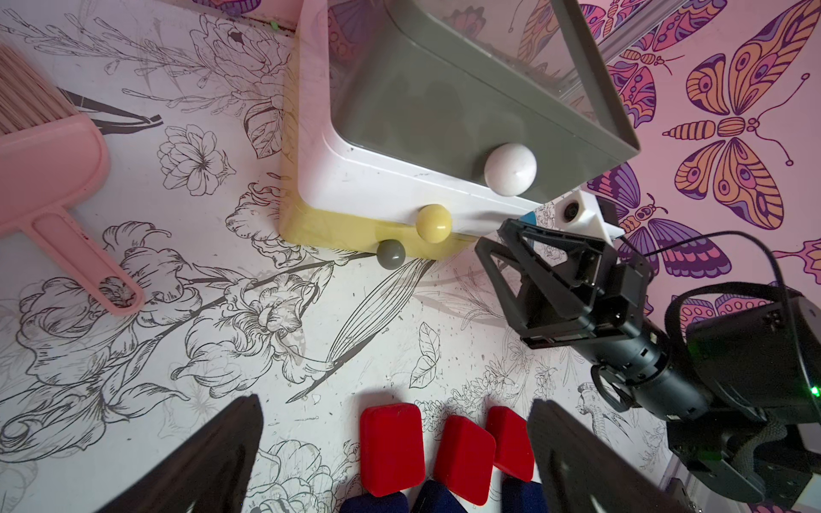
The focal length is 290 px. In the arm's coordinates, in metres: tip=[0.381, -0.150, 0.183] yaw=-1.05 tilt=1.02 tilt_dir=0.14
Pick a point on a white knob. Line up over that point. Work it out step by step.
White knob: at (511, 161)
Spot straight below the gripper: (286, 405)
Error right in the image ≈ 0.073 m
Error up in the image ≈ 0.123 m
Image right, in the arm's axes = (cos(yaw), sin(yaw)) = (cos(-1.05), sin(-1.05)) = (0.498, -0.867)
Image up, in the arm's axes = (-sin(yaw), cos(yaw)) = (0.867, 0.498)
Move = error right × image right + error up × image up = 0.073 × (0.498, -0.867) + 0.123 × (0.867, 0.498) = (0.143, -0.002) m
Target = tip + move = (0.381, -0.150) + (0.143, -0.002) = (0.524, -0.152) m
Length of the move = √(0.143² + (-0.002)²) = 0.143 m
Lined up before moving (within 0.02 m)? 0.143 ≥ 0.02, so no
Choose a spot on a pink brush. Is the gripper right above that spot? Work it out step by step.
Pink brush: at (55, 163)
Spot straight below the gripper: (286, 405)
Error right in the image ≈ -0.179 m
Error up in the image ≈ 0.143 m
Image right, in the arm's axes = (cos(yaw), sin(yaw)) = (cos(-1.05), sin(-1.05)) = (0.498, -0.867)
Image up, in the arm's axes = (-sin(yaw), cos(yaw)) = (0.867, 0.498)
Move = error right × image right + error up × image up = -0.179 × (0.498, -0.867) + 0.143 × (0.867, 0.498) = (0.035, 0.226) m
Target = tip + move = (0.381, -0.150) + (0.035, 0.226) = (0.416, 0.076) m
Length of the move = √(0.035² + 0.226²) = 0.229 m
Lined up (within 0.02 m)? 0.229 ≥ 0.02, so no
